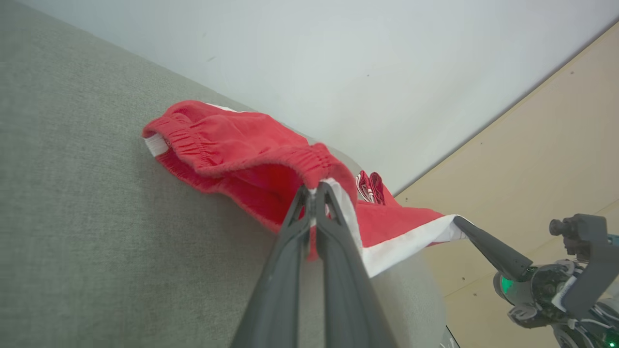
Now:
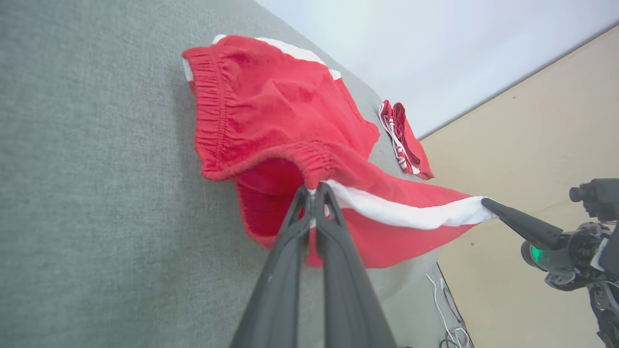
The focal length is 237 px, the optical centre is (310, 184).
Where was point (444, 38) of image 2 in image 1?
[405, 104]
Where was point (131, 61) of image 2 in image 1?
[63, 212]
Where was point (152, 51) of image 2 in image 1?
[92, 192]
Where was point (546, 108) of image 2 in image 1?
[511, 153]
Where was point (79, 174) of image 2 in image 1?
out of view
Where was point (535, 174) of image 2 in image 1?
[516, 216]
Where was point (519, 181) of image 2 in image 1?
[503, 224]
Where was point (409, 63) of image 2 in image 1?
[378, 127]
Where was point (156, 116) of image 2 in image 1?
[89, 278]
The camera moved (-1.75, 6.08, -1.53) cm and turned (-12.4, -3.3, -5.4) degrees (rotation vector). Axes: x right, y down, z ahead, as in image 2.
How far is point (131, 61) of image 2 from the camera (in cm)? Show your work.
Match in image 1: (63, 212)
Lens distortion: too large to triangulate
Depth ≈ 16.3 cm
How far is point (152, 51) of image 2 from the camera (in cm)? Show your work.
Match in image 1: (92, 192)
Lens distortion: too large to triangulate
Depth ≈ 17.9 cm
